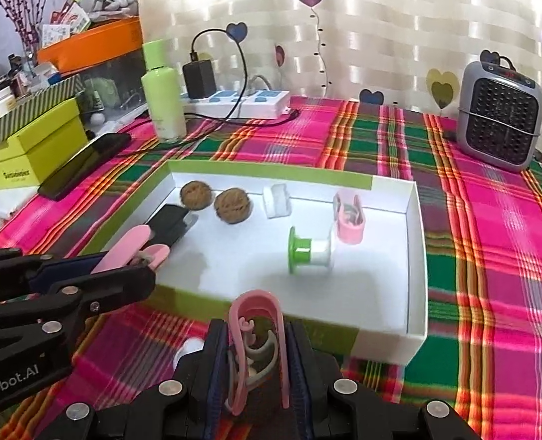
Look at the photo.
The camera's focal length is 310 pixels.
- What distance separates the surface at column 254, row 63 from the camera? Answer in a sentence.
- As far as I can tell, the surface at column 254, row 63 is 0.569 meters from the camera.
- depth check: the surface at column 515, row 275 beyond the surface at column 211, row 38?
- No.
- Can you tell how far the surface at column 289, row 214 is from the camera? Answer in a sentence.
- Seen from the camera, the surface at column 289, row 214 lies at a depth of 0.262 meters.
